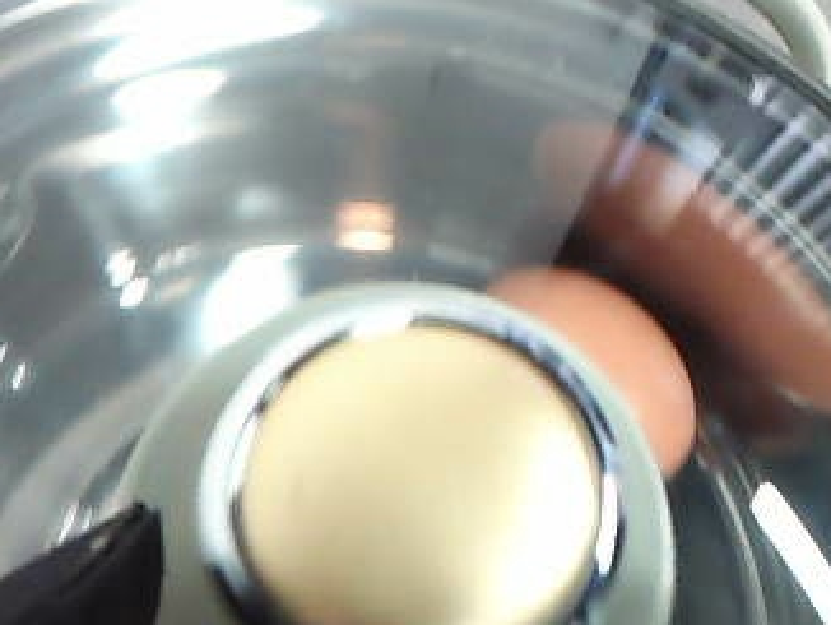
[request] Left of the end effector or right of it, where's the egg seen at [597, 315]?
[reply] right
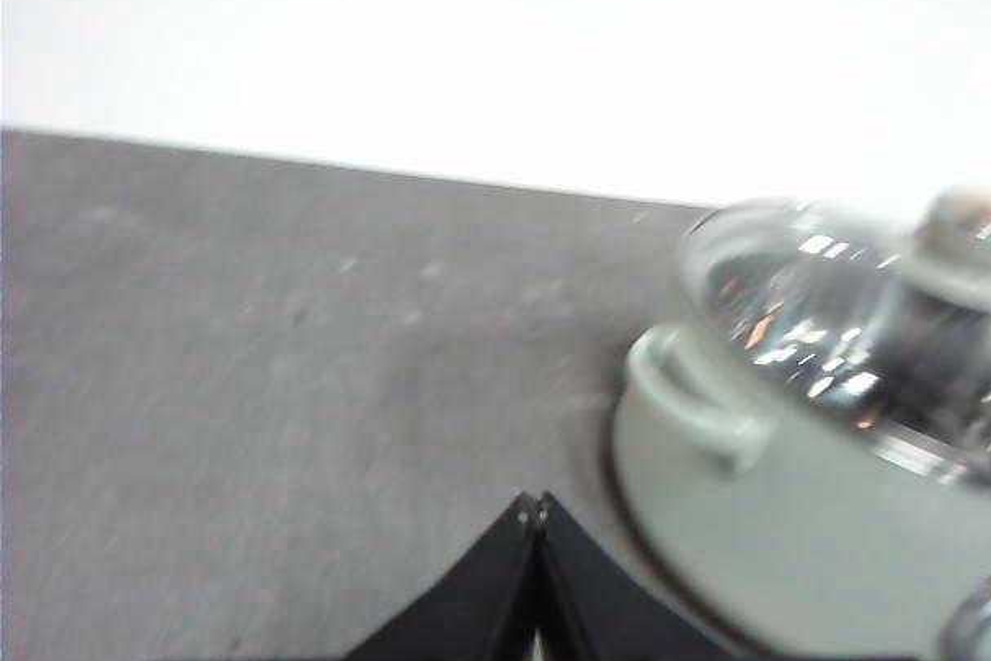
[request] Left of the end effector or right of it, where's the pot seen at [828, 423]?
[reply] right
